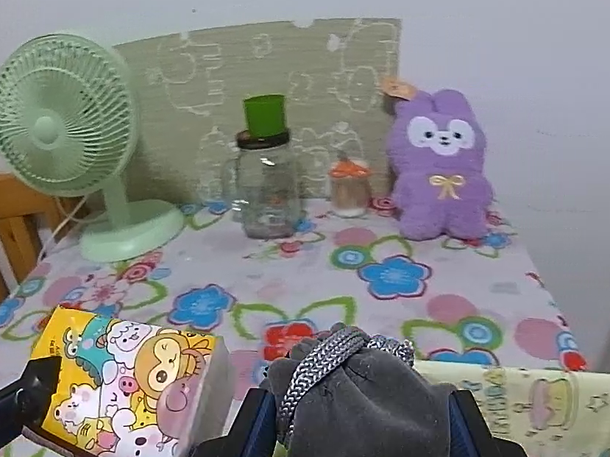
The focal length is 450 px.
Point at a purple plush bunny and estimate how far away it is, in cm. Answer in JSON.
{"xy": [440, 166], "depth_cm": 57.0}
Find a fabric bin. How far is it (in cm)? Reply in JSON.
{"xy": [605, 409], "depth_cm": 25.2}
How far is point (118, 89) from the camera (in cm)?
43.1
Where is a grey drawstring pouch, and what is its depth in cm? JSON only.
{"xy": [363, 437], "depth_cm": 10.6}
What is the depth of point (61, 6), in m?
0.514
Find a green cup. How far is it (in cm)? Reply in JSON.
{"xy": [265, 116], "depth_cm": 52.2}
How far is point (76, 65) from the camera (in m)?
0.391
